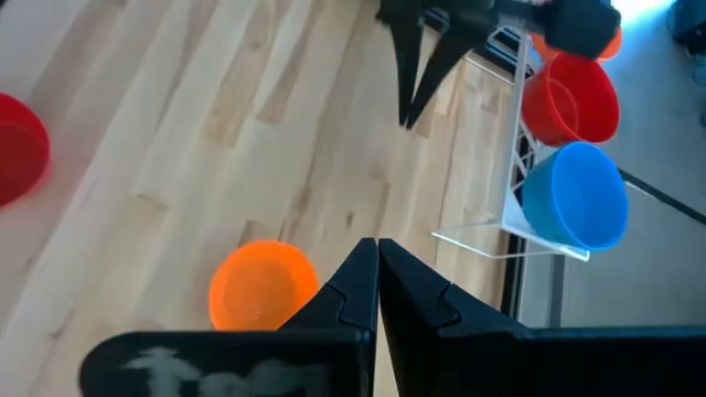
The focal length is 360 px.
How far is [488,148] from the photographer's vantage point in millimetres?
613

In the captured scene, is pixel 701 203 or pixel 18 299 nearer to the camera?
pixel 18 299

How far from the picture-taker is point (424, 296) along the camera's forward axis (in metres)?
0.070

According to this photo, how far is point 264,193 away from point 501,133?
42.8cm

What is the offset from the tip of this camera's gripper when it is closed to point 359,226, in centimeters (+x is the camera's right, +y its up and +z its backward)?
(0.0, -2.2, -38.4)

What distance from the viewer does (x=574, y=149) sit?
1.322ft

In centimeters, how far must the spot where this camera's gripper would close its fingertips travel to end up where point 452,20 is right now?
17.2

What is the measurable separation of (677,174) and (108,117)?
10.485 feet

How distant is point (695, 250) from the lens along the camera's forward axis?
230.2 centimetres

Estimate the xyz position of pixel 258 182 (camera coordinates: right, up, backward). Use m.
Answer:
(-0.117, 0.018, -0.453)

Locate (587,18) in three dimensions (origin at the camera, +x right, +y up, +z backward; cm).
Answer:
(12.6, 9.5, -18.9)

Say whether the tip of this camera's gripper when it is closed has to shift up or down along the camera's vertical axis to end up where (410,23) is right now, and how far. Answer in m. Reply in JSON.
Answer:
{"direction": "up", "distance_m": 0.123}

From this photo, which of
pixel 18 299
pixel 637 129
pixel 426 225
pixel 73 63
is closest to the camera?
pixel 18 299

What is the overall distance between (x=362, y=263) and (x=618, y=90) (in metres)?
2.952

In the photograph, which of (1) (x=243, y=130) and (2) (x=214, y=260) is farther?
(1) (x=243, y=130)

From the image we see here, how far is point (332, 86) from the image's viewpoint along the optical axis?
521 millimetres

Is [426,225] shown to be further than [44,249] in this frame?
Yes

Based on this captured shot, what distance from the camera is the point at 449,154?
1.895ft

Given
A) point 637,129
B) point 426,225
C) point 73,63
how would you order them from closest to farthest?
point 73,63 < point 426,225 < point 637,129

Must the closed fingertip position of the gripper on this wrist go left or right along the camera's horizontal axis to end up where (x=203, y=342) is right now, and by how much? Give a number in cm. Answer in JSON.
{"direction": "left", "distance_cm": 2.5}

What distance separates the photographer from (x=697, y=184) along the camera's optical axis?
97.18 inches

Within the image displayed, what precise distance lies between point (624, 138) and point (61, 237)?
2819 mm

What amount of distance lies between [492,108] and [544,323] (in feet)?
4.861

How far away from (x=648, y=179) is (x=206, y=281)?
278.4 centimetres

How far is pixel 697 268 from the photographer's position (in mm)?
2267

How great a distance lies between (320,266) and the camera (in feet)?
1.514

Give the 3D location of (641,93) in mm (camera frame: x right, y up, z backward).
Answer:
(2000, 715, -2448)
